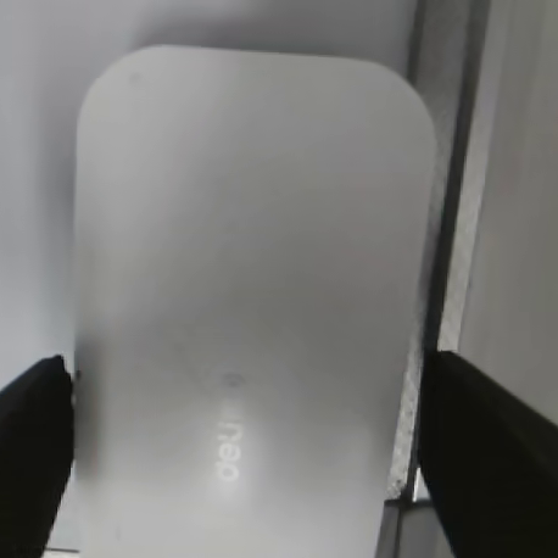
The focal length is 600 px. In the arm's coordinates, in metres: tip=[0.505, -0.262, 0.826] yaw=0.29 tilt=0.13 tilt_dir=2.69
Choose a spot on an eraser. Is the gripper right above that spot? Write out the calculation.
Eraser: pixel (246, 317)
Going straight down, the gripper lands at: (243, 395)
Gap right in the picture ≈ 0.000 m
Gap up in the picture ≈ 0.018 m
Picture right, in the arm's axes = (cos(yaw), sin(yaw)) = (cos(0.29), sin(0.29)) = (0.958, 0.286)
Picture up, in the arm's axes = (-sin(yaw), cos(yaw)) = (-0.286, 0.958)
Move = gap right * picture right + gap up * picture up = 0.000 * (0.958, 0.286) + 0.018 * (-0.286, 0.958) = (-0.005, 0.017) m
Goal = tip + move = (0.505, -0.262) + (-0.005, 0.017) = (0.500, -0.245) m
Length of the move = sqrt((-0.005)^2 + 0.017^2) = 0.018 m
Lined up (within 0.02 m)? 0.018 < 0.02, so yes
